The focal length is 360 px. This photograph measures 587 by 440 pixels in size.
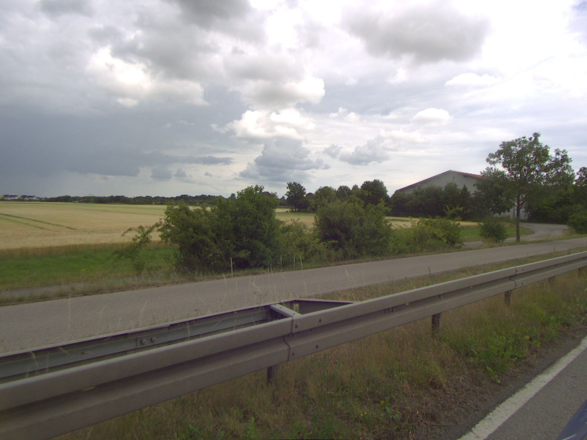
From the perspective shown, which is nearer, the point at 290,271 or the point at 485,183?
the point at 290,271

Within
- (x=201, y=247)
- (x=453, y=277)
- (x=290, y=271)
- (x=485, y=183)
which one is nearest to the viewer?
(x=453, y=277)

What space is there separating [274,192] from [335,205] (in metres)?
2.68

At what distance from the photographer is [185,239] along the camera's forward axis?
9.45 meters

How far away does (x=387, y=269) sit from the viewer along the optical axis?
971cm

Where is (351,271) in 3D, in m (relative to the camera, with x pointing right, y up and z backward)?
(1.52, -1.29, -9.41)

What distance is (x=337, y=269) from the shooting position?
385 inches

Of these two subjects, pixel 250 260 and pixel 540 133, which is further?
pixel 540 133

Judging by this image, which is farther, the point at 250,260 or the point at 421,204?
the point at 421,204

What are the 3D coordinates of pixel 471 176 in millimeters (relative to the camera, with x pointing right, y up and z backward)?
(36784, 8638, -73483)

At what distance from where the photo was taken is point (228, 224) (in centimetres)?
999

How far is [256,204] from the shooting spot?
434 inches

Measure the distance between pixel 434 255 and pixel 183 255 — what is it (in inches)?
350

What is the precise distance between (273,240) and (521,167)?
59.9 ft

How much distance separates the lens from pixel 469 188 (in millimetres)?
62200

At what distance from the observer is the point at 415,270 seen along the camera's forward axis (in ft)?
31.9

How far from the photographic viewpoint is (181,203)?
1024cm

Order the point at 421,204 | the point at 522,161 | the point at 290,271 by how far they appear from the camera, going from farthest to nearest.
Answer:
the point at 421,204, the point at 522,161, the point at 290,271

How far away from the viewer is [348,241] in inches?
507

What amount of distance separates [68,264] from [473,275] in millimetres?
15693

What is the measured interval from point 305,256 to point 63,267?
10.7 m

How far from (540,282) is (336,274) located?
13.9ft

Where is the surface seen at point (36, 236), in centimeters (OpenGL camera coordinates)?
(-1567, -96, -2299)
